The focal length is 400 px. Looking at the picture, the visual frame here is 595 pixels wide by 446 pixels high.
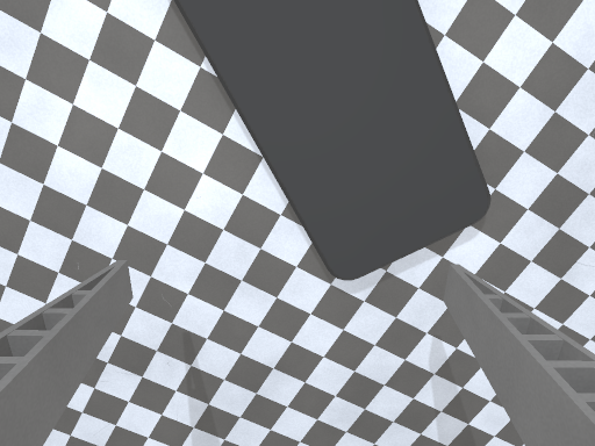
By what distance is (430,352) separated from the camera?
19.2 cm

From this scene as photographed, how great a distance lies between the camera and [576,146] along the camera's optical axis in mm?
158

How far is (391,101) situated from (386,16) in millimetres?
27

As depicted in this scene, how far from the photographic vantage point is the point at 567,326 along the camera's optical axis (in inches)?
7.42

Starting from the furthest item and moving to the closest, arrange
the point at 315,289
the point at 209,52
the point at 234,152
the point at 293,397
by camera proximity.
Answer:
the point at 293,397, the point at 315,289, the point at 234,152, the point at 209,52

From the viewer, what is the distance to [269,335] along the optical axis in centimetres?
18.7

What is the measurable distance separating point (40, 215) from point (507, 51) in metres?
0.191

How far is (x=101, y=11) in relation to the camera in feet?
0.454

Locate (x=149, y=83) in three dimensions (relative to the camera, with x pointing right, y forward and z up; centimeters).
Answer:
(-5.4, 14.7, 5.1)

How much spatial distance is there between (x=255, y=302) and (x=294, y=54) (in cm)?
10.5

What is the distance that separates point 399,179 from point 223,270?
0.083 m

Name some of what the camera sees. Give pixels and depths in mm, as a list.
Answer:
- phone (348, 121): 145 mm

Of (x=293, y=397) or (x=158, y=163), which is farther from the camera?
(x=293, y=397)

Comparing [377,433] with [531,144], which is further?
[377,433]

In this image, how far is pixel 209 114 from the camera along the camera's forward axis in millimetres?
151

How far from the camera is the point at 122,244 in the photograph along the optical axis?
16.9 centimetres

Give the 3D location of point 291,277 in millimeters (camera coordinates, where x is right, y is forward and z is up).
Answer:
(-3, 176, -24)

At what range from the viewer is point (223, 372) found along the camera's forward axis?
194 millimetres
